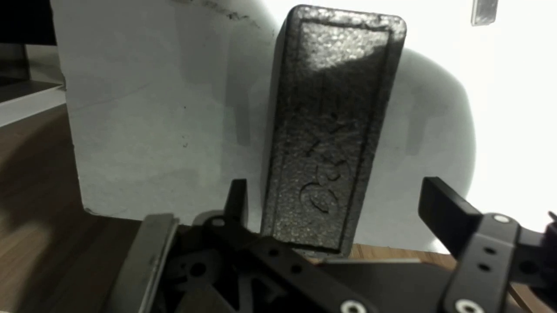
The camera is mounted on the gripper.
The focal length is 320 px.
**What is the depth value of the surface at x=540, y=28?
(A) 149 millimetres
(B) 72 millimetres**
A

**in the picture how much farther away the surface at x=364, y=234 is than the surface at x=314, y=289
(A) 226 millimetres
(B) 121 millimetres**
B

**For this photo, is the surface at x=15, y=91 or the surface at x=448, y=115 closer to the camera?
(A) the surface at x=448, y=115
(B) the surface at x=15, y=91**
A

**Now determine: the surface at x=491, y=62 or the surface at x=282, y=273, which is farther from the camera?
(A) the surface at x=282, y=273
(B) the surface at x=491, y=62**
B

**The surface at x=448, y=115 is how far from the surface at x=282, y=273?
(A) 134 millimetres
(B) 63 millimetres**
A

